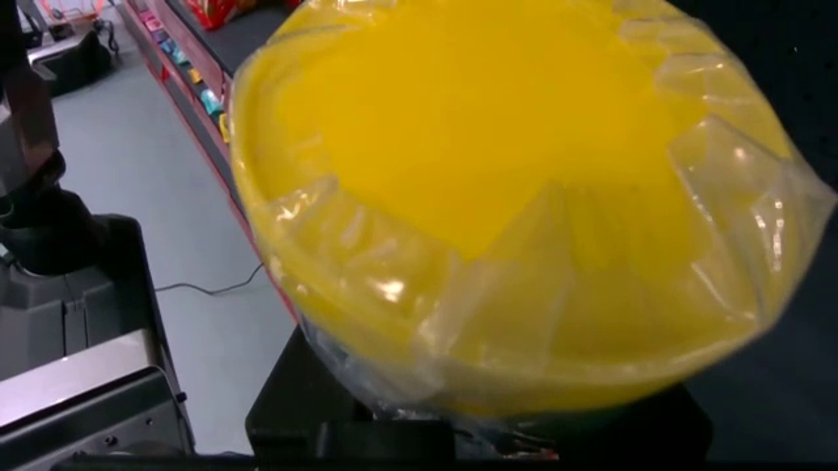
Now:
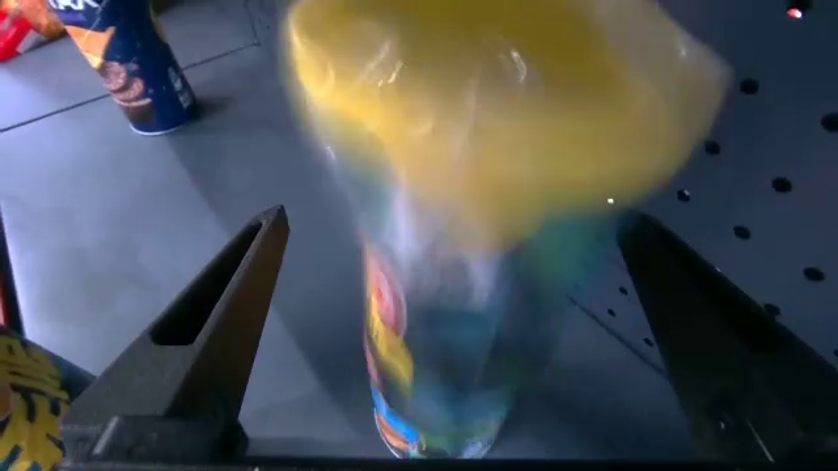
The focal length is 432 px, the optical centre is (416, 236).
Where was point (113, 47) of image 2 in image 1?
out of view
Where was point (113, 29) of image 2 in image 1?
out of view
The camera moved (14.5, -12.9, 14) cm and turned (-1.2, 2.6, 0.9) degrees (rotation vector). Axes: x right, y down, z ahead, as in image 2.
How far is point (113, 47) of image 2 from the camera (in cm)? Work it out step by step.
Match in image 1: out of view, so can't triangulate
Estimated depth ≈ 33.2 cm
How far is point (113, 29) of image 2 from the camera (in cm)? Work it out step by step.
Match in image 1: out of view, so can't triangulate
Estimated depth ≈ 32.4 cm
